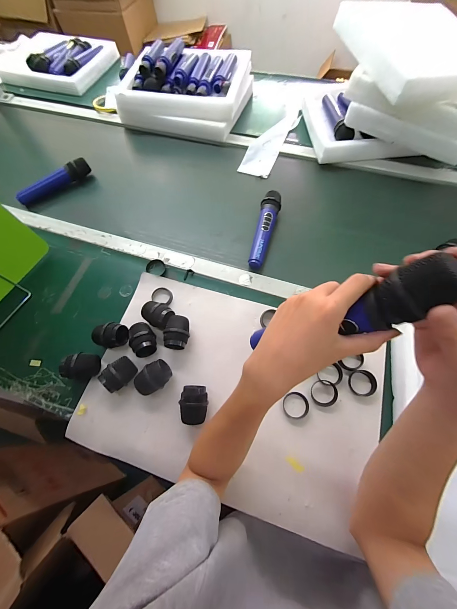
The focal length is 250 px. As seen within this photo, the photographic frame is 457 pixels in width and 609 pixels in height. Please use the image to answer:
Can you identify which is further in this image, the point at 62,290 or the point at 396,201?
the point at 396,201

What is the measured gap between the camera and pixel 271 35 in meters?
1.961

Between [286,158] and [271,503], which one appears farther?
[286,158]

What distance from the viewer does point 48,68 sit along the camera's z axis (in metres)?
0.878

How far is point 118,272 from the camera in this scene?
559 mm

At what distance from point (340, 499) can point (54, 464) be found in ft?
3.099

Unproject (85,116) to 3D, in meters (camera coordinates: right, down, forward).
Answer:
(-0.473, -0.623, 0.817)

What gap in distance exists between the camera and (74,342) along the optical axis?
19.09 inches

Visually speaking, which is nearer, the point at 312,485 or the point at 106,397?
the point at 312,485

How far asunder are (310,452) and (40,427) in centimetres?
99.3

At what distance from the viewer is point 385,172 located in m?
0.637

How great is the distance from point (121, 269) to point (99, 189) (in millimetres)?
325

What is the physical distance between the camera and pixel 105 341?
45.2 centimetres

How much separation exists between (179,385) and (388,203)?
676mm

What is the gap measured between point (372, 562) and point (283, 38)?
9.765 feet

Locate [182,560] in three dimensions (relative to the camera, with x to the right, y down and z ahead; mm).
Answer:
(-45, 250, 240)

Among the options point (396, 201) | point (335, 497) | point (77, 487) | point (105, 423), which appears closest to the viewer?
point (335, 497)

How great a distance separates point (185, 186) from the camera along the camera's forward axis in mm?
772

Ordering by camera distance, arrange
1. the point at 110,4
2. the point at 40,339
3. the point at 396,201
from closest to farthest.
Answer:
the point at 40,339 < the point at 396,201 < the point at 110,4

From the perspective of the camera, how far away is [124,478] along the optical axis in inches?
42.28

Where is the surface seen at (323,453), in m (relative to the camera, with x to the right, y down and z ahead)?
(0.156, 0.245, 0.406)

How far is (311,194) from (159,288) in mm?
458

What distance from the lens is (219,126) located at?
700 mm
